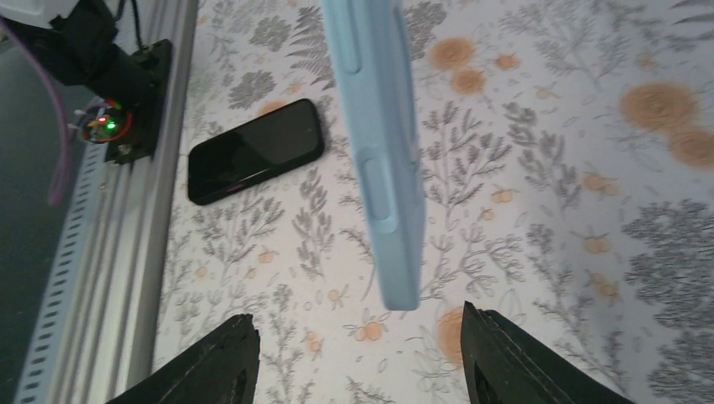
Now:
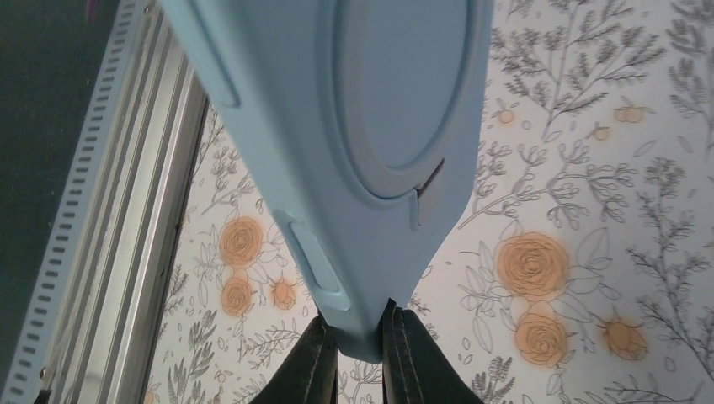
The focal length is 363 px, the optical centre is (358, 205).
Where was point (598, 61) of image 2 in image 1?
[469, 162]
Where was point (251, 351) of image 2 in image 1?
out of view
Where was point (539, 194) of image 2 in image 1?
[456, 274]
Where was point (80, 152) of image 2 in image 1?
[40, 329]
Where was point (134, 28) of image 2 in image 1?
[91, 203]
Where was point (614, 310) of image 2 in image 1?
hidden
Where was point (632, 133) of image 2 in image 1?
[509, 210]
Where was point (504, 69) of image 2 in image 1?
hidden
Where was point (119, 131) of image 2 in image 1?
[81, 300]
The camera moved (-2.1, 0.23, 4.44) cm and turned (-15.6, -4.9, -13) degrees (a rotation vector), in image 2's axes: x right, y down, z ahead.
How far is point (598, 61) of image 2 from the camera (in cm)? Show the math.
In image 1: (469, 162)
Lens distortion: small
With the camera's turn undone = (469, 162) rotated by (15.6, 4.9, 13) degrees = (532, 87)
Disparity in x = 532 − 598 = -66 px
Pixels from centre = 532 − 358 = 174 px
Depth = (focal length × move right − pixels from centre × move ahead) ÷ disparity = (363 × (-2.1) − 174 × 4.44) ÷ (-66) = (-762.3 − 772.56) ÷ (-66) = -1534.86 ÷ (-66) = 23.3 cm
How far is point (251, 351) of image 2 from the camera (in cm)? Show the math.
In image 1: out of view, so can't triangulate
Depth ≈ 25.3 cm
